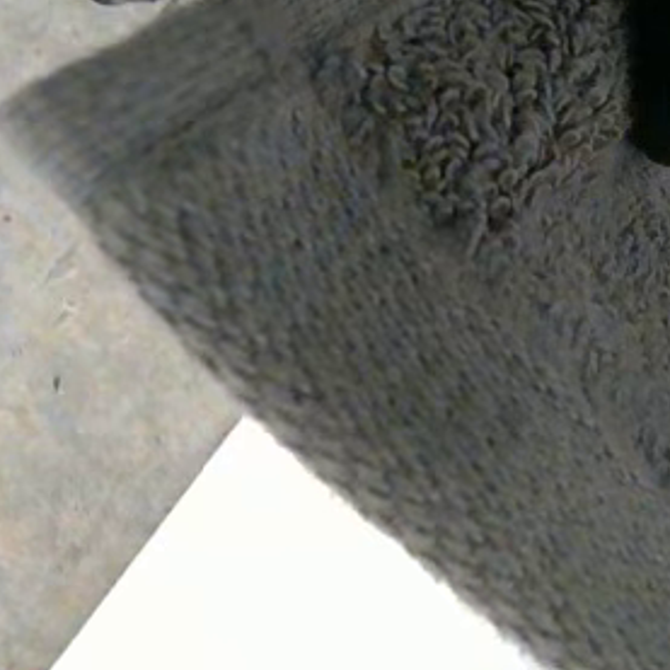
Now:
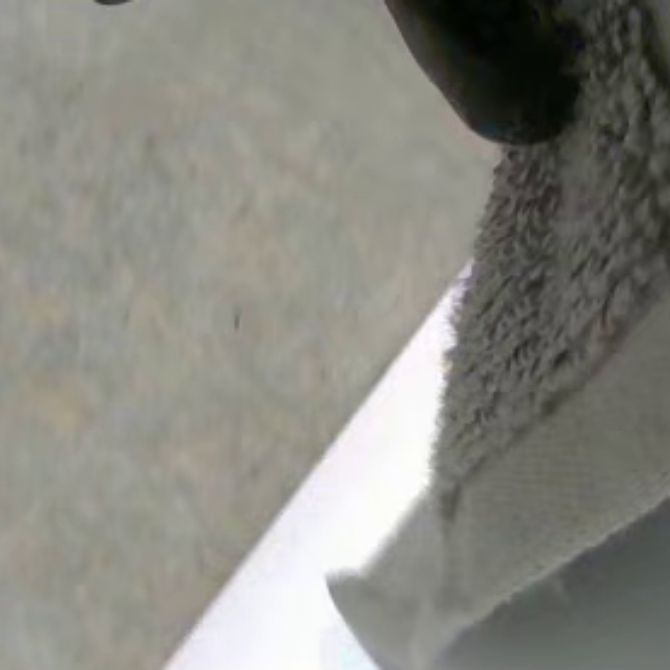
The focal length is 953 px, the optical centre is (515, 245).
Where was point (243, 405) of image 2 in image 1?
[62, 478]
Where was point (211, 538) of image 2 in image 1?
[23, 630]
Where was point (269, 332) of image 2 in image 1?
[95, 395]
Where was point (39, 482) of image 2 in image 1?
out of view
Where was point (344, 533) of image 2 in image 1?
[170, 631]
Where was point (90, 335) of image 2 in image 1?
out of view
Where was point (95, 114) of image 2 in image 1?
out of view
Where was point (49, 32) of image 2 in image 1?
out of view
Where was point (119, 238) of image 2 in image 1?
out of view
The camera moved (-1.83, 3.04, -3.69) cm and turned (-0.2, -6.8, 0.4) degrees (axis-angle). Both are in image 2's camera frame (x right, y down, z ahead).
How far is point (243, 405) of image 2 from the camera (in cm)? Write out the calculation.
Match in image 1: (62, 478)
Lens distortion: small
Corrected for the turn = (62, 478) rotated by (0.2, 6.8, -0.4) degrees = (196, 466)
Shift in y = 466 − 405 = 61 px
Pixels from centre = 466 − 245 = 221 px
Depth = (focal length × move down − pixels from centre × move ahead) ÷ shift = (953 × 3.04 − 221 × (-3.69)) ÷ 61 = (2897.12 − (-815.49)) ÷ 61 = 3712.61 ÷ 61 = 60.9 cm
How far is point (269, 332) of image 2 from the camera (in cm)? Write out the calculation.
Match in image 1: (95, 395)
Lens distortion: small
Corrected for the turn = (95, 395) rotated by (0.2, 6.8, -0.4) degrees = (225, 388)
Shift in y = 388 − 332 = 56 px
Pixels from centre = 388 − 245 = 143 px
Depth = (focal length × move down − pixels from centre × move ahead) ÷ shift = (953 × 3.04 − 143 × (-3.69)) ÷ 56 = (2897.12 − (-527.67)) ÷ 56 = 3424.79 ÷ 56 = 61.2 cm
